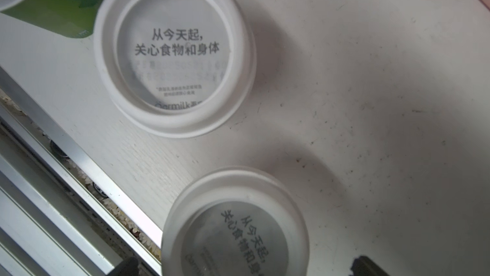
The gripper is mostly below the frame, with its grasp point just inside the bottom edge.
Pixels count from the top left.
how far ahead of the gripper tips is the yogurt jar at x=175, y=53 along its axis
It's 1.8 inches.

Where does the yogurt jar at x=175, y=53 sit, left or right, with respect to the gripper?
Going by the photo, left.

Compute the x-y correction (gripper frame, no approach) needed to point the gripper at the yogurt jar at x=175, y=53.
The gripper should go 1.3 inches to the left and 3.0 inches up.

